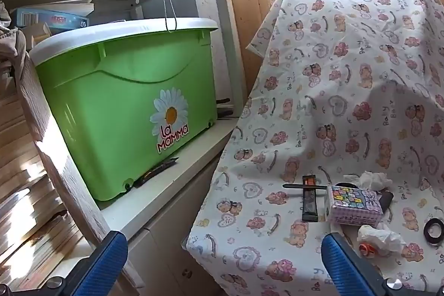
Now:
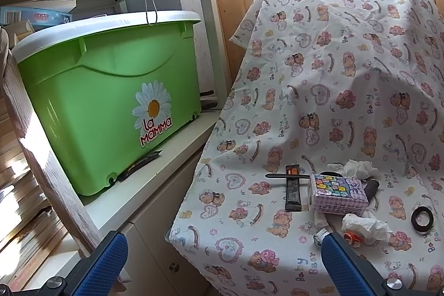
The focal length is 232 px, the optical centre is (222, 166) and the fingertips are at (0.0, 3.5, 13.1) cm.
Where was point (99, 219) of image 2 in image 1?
[115, 225]
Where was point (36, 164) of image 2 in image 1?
[53, 168]
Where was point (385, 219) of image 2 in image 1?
[398, 230]
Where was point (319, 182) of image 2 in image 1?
[336, 193]
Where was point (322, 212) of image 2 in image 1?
[338, 223]
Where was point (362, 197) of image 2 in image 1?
[377, 209]
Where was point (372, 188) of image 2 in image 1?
[386, 199]
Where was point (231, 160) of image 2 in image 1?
[249, 169]
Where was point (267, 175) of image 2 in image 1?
[284, 185]
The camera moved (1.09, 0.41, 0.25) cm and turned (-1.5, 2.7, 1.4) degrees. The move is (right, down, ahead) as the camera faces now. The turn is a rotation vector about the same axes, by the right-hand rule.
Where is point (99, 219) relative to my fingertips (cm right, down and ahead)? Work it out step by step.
In image 1: (115, 225)
Lens distortion: too large to triangulate
Estimated depth ~ 30.5 cm
Right of the camera ~ -18.4 cm
Down from the camera ~ 7.9 cm
Offset = (right, down, depth) - fingertips = (-18.4, 7.9, 30.5) - (0.0, 3.5, 13.1) = (-18.4, 4.4, 17.4) cm
Would the fingertips close on that exact spot? no
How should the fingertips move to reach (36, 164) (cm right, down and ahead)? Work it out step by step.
In image 1: (53, 168)
Lens distortion: too large to triangulate
Estimated depth ~ 21.4 cm
Right of the camera ~ -22.6 cm
Down from the camera ~ -0.2 cm
Offset = (right, down, depth) - fingertips = (-22.6, -0.2, 21.4) - (0.0, 3.5, 13.1) = (-22.6, -3.7, 8.3) cm
Would the fingertips close on that exact spot? no
